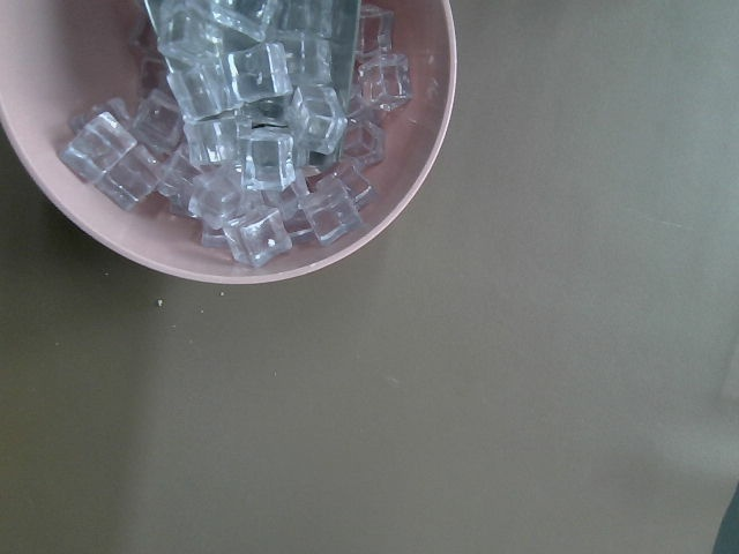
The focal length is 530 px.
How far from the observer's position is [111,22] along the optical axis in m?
0.279

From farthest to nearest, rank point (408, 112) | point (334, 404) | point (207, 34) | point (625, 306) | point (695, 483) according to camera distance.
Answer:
point (695, 483), point (625, 306), point (334, 404), point (408, 112), point (207, 34)

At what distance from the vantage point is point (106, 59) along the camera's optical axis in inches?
11.09

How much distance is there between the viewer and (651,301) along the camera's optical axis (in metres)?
0.382

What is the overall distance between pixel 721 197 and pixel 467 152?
19.4cm

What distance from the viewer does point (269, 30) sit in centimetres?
23.8

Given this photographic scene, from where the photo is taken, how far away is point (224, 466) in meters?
0.343

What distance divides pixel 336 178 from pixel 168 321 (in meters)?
0.143

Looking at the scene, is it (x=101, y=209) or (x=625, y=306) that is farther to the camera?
(x=625, y=306)

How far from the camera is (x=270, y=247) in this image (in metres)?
0.261

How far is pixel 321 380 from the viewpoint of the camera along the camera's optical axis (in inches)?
13.70

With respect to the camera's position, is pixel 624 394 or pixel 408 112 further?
pixel 624 394

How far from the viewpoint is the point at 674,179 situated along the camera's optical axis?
1.230 feet

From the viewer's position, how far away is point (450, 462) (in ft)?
1.211

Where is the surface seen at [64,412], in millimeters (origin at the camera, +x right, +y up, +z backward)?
(-186, -83, -323)

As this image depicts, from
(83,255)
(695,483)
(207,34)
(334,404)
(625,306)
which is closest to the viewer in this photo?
(207,34)

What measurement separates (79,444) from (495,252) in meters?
0.290

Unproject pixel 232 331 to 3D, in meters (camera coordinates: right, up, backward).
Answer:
(-0.087, -0.036, -0.335)

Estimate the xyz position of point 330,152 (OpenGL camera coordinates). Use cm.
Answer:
(-1.9, 5.8, -25.4)

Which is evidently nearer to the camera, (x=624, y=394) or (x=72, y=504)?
(x=72, y=504)

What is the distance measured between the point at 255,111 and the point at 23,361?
211 millimetres

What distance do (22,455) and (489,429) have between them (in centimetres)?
29.7

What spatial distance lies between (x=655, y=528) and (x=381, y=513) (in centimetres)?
21.3
